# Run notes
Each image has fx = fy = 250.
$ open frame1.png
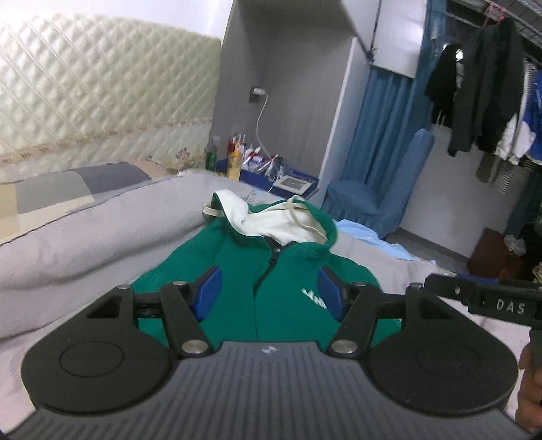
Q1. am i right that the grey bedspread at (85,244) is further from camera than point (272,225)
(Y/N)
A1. N

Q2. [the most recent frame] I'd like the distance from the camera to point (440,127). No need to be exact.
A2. 142 centimetres

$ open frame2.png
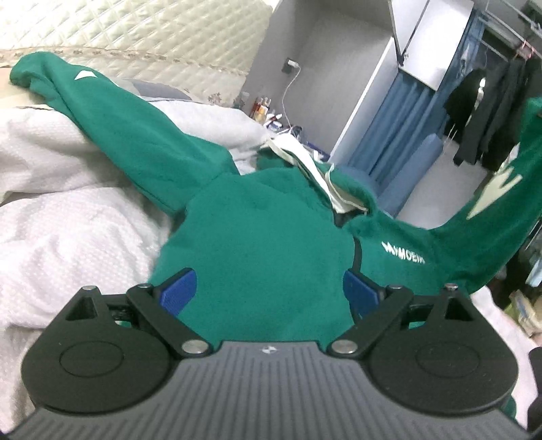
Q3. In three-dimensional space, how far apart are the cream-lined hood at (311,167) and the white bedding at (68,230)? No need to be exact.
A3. 45 centimetres

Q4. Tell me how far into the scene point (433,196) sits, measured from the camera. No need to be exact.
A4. 187 centimetres

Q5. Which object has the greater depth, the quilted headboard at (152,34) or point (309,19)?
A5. Point (309,19)

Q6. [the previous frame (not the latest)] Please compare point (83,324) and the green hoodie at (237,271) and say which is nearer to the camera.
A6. Point (83,324)

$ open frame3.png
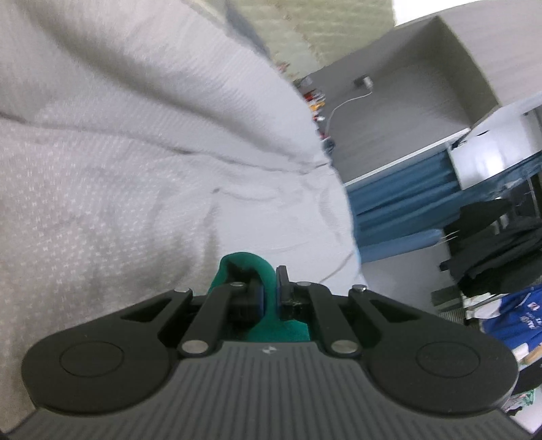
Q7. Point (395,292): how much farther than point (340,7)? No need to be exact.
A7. 141 centimetres

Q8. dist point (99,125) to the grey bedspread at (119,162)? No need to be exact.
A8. 3 centimetres

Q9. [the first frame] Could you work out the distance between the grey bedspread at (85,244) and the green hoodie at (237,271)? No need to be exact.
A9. 25 centimetres

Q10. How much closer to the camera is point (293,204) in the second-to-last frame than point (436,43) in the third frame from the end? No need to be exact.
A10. 66 centimetres

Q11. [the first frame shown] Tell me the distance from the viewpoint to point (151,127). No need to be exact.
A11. 72 centimetres

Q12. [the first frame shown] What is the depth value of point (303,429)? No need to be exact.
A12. 3 centimetres

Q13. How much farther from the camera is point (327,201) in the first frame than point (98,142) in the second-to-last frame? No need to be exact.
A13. 128 centimetres

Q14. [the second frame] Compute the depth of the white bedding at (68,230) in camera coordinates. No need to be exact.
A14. 22 centimetres

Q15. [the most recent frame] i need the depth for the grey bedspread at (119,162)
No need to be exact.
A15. 17 centimetres

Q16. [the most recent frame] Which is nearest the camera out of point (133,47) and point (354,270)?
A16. Point (133,47)

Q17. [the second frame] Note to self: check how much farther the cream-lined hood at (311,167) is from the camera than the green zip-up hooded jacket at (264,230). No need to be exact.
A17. 19 centimetres

